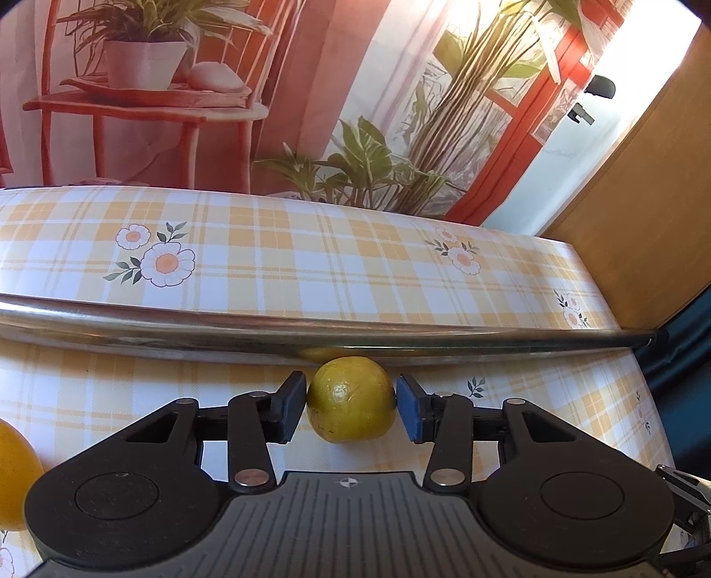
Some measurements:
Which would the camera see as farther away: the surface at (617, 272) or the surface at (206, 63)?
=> the surface at (617, 272)
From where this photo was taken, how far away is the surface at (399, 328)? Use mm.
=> about 204 mm
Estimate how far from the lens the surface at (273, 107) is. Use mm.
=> about 451 mm
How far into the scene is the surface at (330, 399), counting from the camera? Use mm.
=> about 141 mm
